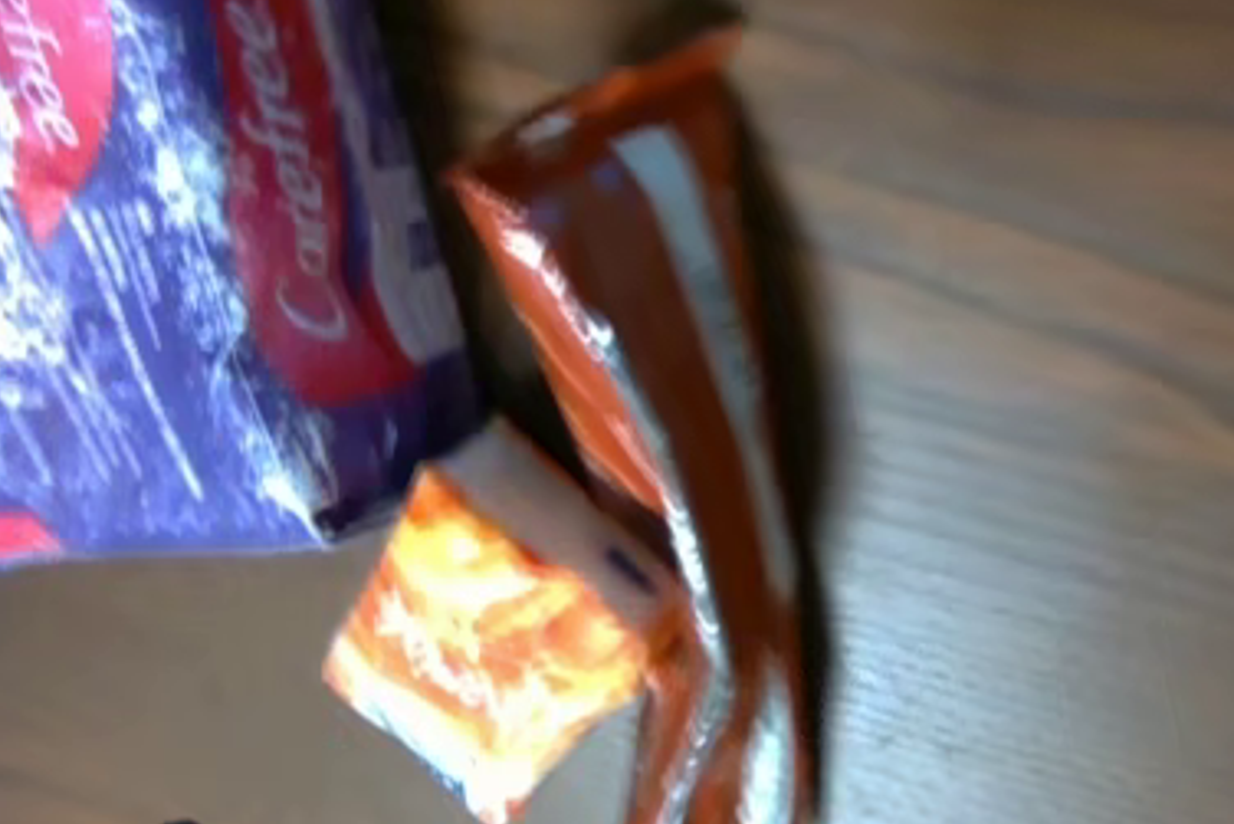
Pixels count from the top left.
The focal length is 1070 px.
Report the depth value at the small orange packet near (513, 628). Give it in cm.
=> 19.4
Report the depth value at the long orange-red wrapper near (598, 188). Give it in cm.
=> 16.4
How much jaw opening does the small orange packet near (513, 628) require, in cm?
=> 5.1
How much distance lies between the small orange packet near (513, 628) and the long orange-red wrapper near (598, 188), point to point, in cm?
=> 8.0
